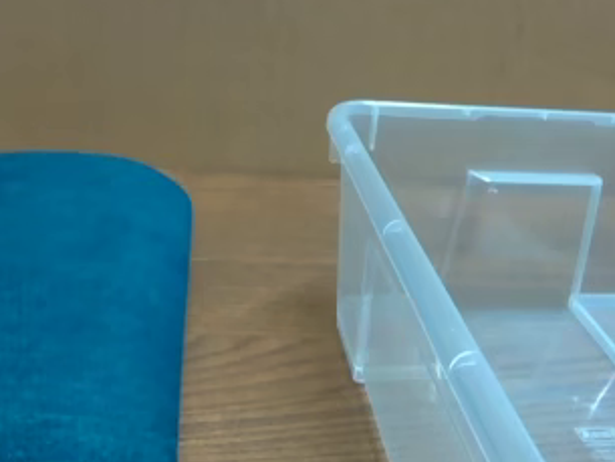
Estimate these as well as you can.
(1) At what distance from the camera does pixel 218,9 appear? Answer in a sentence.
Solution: It's 0.558 metres away.
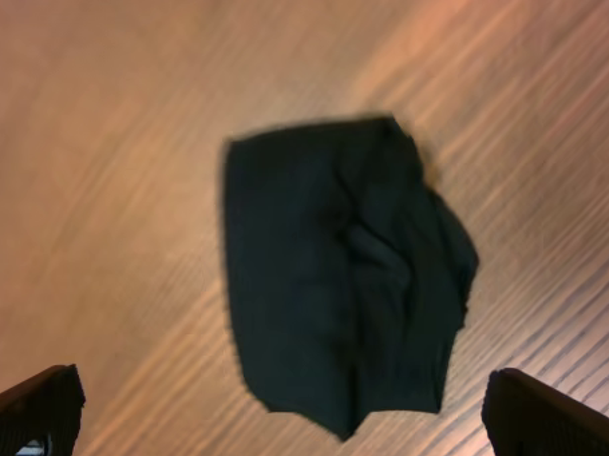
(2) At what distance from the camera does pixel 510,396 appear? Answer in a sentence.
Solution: It's 0.087 metres away.
